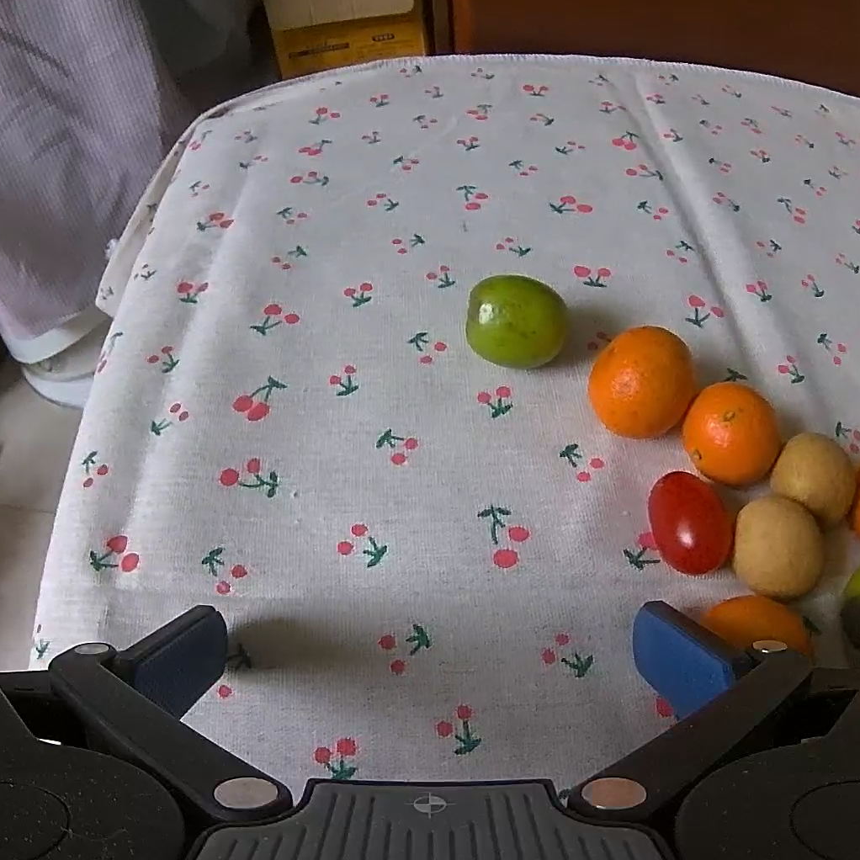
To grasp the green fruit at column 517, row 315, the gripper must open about 3.0 centimeters.
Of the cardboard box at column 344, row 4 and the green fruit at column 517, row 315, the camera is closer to the green fruit.
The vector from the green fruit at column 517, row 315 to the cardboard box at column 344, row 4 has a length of 38.8 centimeters.
